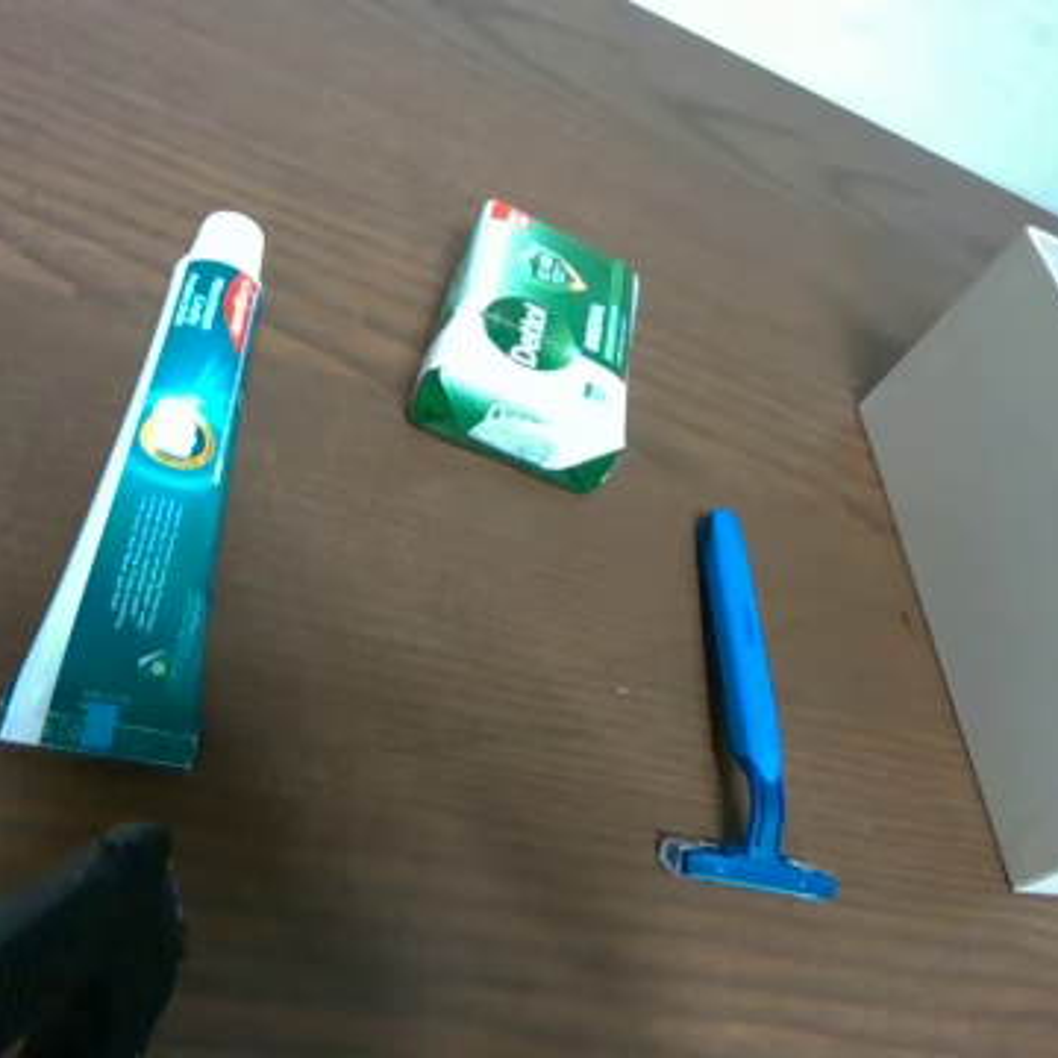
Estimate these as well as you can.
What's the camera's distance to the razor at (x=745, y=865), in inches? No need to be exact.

Depth: 9 inches.

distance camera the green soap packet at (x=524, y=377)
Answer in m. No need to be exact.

The camera is 0.26 meters from the green soap packet at (x=524, y=377).

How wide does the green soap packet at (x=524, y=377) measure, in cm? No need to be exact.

5 centimeters wide.

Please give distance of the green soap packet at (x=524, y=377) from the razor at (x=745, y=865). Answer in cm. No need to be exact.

My estimate is 13 centimeters.

